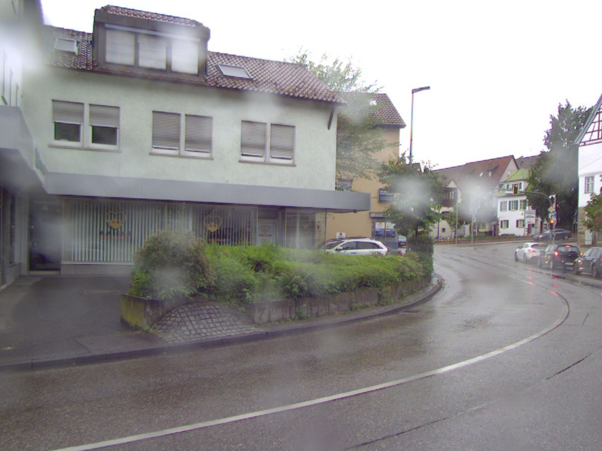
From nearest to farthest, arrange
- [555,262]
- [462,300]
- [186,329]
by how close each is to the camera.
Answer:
[186,329], [462,300], [555,262]

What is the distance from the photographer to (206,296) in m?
9.90

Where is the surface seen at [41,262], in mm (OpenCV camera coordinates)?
(-10347, 1427, 20670)

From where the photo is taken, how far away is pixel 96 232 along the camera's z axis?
59.0ft

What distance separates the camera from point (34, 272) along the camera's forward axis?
54.7ft

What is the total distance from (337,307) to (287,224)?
12.3 meters

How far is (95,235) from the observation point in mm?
18034

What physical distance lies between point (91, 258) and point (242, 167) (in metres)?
6.24

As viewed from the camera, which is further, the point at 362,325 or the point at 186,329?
the point at 362,325

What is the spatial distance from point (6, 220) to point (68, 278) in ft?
8.50

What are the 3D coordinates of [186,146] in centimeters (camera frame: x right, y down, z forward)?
(-416, -275, 1925)

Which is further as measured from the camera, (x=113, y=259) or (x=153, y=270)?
(x=113, y=259)

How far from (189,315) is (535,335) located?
5985 mm

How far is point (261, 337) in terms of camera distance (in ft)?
32.0

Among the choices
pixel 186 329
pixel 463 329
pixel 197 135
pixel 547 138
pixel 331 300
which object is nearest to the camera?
pixel 186 329

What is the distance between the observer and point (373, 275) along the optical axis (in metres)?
14.0

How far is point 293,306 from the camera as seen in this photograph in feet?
36.5

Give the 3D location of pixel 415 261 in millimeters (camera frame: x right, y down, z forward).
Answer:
(3806, 1179, 17744)

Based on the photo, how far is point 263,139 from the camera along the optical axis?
20.3 metres

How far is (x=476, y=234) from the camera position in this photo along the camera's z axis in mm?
70985

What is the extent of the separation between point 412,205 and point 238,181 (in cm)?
638

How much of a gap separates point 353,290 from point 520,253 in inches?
1195

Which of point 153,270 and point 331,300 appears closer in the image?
point 153,270
